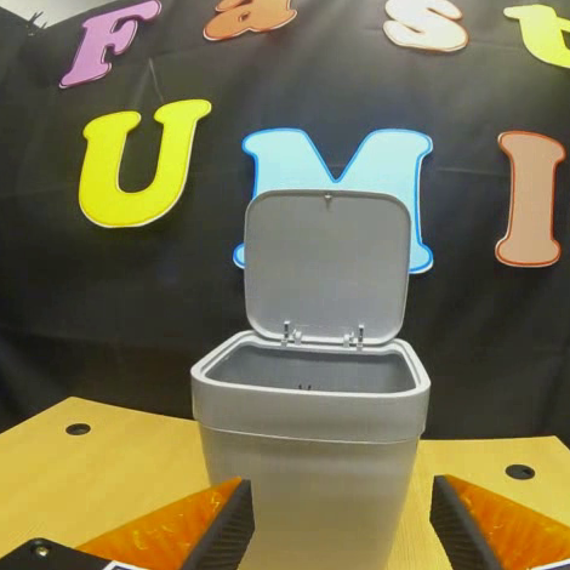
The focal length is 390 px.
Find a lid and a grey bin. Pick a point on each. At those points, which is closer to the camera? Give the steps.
Lid: at (330, 237), depth: about 42.7 cm
Grey bin: at (292, 397), depth: about 26.6 cm
Comparison: 26.6 < 42.7
Closer to the camera: grey bin
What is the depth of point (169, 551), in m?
0.09
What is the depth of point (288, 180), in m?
0.62
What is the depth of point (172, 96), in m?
0.61
